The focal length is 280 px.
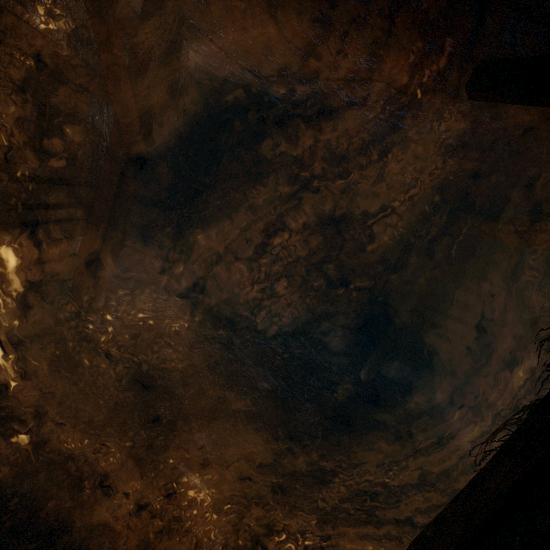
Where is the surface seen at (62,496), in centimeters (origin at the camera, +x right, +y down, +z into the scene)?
(-178, 185, 230)

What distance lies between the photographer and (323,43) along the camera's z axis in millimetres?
2777

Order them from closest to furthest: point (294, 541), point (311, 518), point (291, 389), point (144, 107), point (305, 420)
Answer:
point (294, 541), point (311, 518), point (144, 107), point (305, 420), point (291, 389)

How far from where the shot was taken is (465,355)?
6.36 m

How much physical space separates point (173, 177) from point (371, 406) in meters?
6.04

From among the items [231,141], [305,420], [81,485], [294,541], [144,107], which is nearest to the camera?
[81,485]

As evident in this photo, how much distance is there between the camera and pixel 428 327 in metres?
6.64

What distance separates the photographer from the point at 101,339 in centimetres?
402

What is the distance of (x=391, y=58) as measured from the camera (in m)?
2.46

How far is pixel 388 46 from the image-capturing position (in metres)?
2.35

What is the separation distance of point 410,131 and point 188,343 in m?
4.78

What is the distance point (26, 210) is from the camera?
2.86m

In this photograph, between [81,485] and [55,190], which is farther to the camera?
[55,190]

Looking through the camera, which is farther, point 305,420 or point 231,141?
point 231,141

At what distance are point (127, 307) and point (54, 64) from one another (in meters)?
3.82

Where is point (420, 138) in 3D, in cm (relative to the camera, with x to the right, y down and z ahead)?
(218, -204, 412)

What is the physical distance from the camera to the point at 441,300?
235 inches

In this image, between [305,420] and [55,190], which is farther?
[305,420]

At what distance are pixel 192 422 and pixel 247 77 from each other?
17.7 feet

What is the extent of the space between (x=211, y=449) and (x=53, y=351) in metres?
2.37

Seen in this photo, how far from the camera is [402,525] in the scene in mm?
3289

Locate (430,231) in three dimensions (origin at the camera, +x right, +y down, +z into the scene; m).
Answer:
(3.15, -0.88, 5.55)

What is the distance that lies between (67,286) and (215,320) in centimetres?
276
